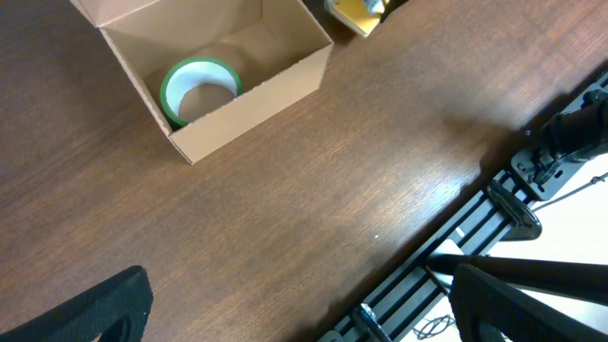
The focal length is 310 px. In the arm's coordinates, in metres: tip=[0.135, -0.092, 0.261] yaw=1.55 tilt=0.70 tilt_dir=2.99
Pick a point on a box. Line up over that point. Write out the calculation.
Box: pixel (262, 34)
Going straight down, the gripper lands at: (277, 255)
Error right in the picture: about -0.030 m
Error up in the picture: about 0.294 m
Picture right, in the arm's axes = (cos(yaw), sin(yaw)) = (cos(1.55), sin(1.55)) = (0.021, 1.000)
Picture up, in the arm's axes = (-sin(yaw), cos(yaw)) = (-1.000, 0.021)
Move = error right * picture right + error up * picture up = -0.030 * (0.021, 1.000) + 0.294 * (-1.000, 0.021) = (-0.295, -0.024) m
Goal = tip + move = (0.135, -0.092) + (-0.295, -0.024) = (-0.160, -0.116) m
Distance to move = sqrt((-0.295)^2 + (-0.024)^2) = 0.296 m
Lined up already (within 0.02 m)? 0.296 >= 0.02, so no
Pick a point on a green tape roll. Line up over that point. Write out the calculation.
Green tape roll: pixel (199, 70)
Going straight down, the gripper lands at: (277, 255)
Error right in the picture: about -0.100 m
Error up in the picture: about 0.214 m
Picture right, in the arm's axes = (cos(yaw), sin(yaw)) = (cos(1.55), sin(1.55)) = (0.021, 1.000)
Picture up, in the arm's axes = (-sin(yaw), cos(yaw)) = (-1.000, 0.021)
Move = error right * picture right + error up * picture up = -0.100 * (0.021, 1.000) + 0.214 * (-1.000, 0.021) = (-0.216, -0.096) m
Goal = tip + move = (0.135, -0.092) + (-0.216, -0.096) = (-0.081, -0.188) m
Distance to move = sqrt((-0.216)^2 + (-0.096)^2) = 0.236 m
Lined up already (within 0.02 m)? 0.236 >= 0.02, so no
